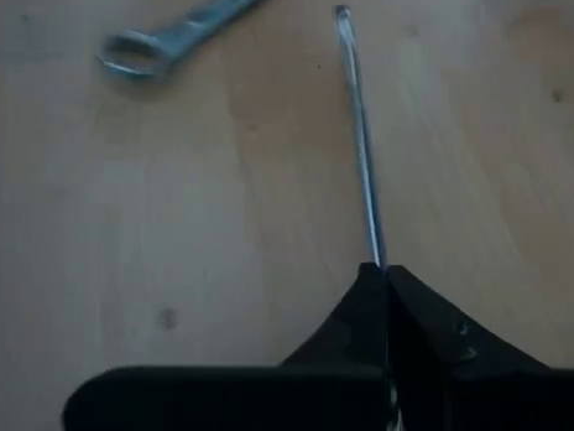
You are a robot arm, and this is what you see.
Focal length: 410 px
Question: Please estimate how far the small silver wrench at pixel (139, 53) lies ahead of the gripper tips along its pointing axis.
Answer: Around 1.5 inches forward.

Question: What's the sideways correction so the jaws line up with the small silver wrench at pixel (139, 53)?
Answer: Best guess: 2.9 inches to the left.

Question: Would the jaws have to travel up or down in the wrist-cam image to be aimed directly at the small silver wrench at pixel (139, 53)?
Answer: Direction: up.

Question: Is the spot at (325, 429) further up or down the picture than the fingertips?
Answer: In the picture, the spot at (325, 429) appears further down.

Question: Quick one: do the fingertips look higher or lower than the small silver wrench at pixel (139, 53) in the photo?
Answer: In the photo, the fingertips appear lower than the small silver wrench at pixel (139, 53).

